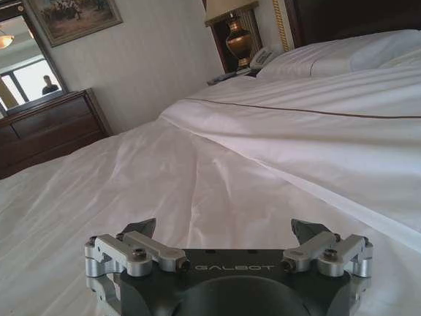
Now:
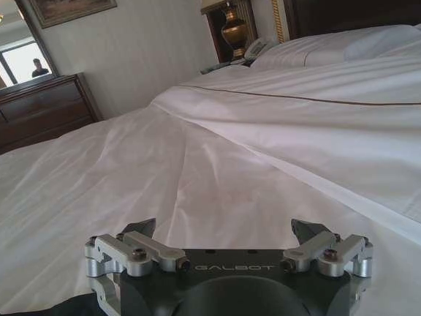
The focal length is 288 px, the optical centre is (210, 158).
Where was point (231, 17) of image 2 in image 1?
[235, 27]
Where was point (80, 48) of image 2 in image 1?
[88, 64]
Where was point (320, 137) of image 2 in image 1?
[332, 152]
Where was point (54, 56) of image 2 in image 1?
[63, 73]
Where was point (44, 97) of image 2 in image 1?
[55, 114]
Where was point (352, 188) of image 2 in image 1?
[367, 204]
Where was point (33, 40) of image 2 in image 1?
[43, 58]
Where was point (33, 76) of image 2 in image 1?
[44, 93]
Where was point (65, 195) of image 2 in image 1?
[80, 214]
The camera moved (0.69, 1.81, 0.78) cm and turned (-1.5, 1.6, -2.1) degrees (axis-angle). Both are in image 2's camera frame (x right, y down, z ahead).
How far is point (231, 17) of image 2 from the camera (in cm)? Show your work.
Match in image 1: (235, 27)
Lens distortion: small
Corrected for the turn = (235, 27) rotated by (1.5, -1.6, 2.1) degrees = (232, 19)
Disparity in y = 19 − 17 = 2 px, too small to triangulate
Estimated depth ≈ 218.0 cm
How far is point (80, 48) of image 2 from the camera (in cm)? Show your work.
Match in image 1: (88, 64)
Lens distortion: small
Corrected for the turn = (88, 64) rotated by (1.5, -1.6, 2.1) degrees = (81, 50)
Disparity in y = 50 − 48 = 2 px, too small to triangulate
Estimated depth ≈ 306.1 cm
